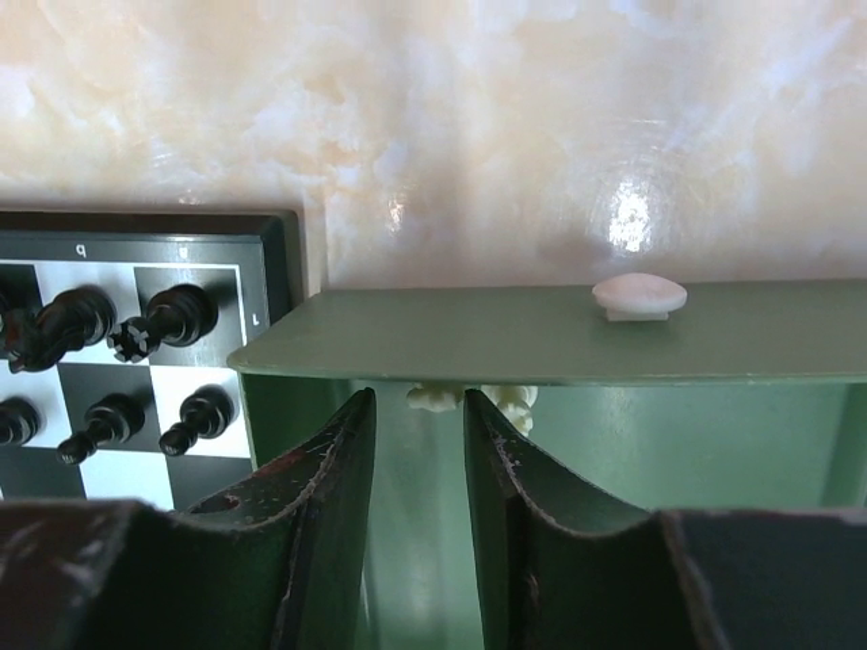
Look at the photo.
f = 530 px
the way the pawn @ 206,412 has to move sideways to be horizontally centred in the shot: right.
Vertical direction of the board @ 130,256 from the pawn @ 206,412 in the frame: up
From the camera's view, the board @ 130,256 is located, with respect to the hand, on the left.
